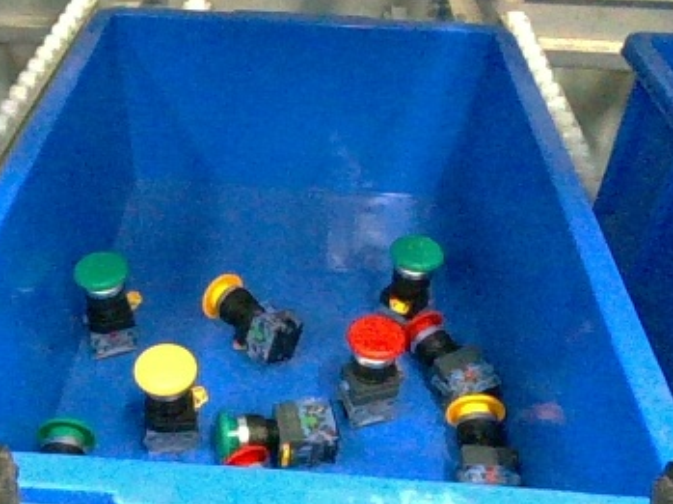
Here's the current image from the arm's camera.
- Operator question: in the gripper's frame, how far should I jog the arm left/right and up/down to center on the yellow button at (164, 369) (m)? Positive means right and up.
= (-0.066, -0.209)
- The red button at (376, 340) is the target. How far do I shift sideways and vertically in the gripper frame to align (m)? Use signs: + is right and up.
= (0.073, -0.208)
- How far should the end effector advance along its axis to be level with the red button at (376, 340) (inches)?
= 14.1
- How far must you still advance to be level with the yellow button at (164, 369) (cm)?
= 32.5
